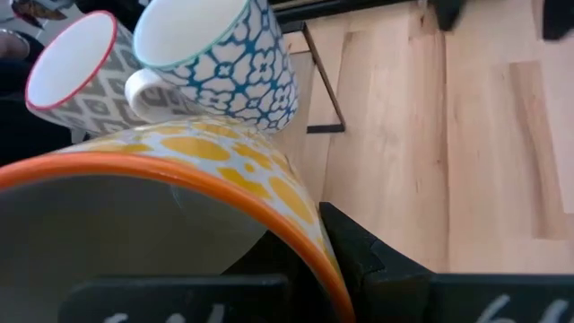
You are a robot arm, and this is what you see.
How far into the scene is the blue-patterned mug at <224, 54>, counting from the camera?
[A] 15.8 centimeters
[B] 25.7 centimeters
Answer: A
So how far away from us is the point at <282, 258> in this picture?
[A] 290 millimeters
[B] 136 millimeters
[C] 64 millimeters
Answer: C
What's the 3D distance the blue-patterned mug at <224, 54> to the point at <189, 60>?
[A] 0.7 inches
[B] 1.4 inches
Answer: A
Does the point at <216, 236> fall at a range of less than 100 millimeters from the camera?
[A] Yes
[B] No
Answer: B
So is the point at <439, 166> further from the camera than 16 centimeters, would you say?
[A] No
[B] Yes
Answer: B
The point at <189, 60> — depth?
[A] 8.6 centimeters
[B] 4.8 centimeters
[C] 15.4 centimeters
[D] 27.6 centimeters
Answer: C
